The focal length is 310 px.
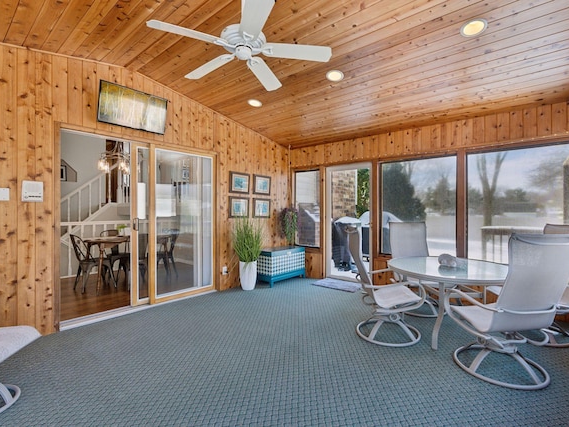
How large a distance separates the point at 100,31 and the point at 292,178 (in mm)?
3756

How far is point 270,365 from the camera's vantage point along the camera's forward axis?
8.07ft

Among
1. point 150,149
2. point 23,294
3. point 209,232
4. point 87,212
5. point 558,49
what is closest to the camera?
point 558,49

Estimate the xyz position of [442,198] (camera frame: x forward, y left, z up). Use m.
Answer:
(4.32, -2.26, 0.21)

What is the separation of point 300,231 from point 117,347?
3737 mm

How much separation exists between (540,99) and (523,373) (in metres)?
2.86

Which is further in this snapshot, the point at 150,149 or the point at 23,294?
the point at 150,149

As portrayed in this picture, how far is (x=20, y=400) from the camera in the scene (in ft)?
6.78

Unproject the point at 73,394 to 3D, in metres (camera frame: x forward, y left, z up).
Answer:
(2.12, 1.44, -1.23)

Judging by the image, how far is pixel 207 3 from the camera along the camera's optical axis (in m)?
2.49

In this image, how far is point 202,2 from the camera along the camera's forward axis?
2.49m

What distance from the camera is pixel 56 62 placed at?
324cm

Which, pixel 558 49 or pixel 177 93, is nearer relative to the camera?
pixel 558 49

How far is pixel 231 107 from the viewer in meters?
4.53

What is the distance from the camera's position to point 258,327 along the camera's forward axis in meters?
3.26

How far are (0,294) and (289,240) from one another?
408 cm

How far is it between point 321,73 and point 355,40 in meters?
0.65

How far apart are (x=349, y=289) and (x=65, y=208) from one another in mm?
5784

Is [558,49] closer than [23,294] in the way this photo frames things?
Yes

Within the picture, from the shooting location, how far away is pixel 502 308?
2097 millimetres

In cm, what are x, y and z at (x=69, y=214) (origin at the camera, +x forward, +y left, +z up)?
(619, 427, -2)

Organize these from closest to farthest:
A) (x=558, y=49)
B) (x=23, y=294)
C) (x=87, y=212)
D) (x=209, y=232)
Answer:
(x=558, y=49), (x=23, y=294), (x=209, y=232), (x=87, y=212)

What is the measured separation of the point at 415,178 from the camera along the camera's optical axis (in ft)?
15.0
